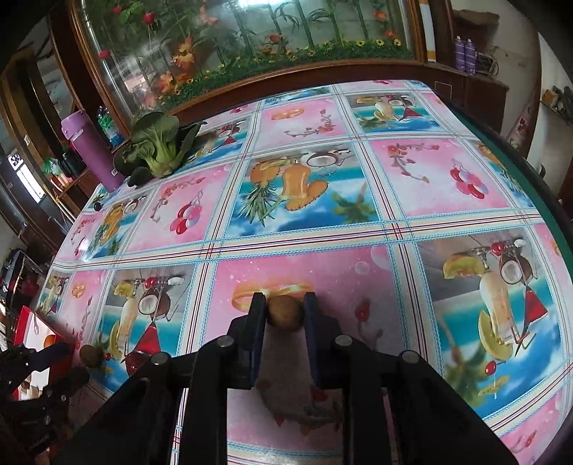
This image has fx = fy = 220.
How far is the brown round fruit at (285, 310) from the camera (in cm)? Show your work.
True size ≈ 2.0 cm
Edges: (285, 295), (285, 331)
Size in the image = 331 − 295 = 36 px
Distance = focal length × true size ÷ size in the image = 220 × 2.0 ÷ 36 = 12.2 cm
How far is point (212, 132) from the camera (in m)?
0.356
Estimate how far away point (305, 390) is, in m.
0.098
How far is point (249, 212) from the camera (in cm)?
19.3
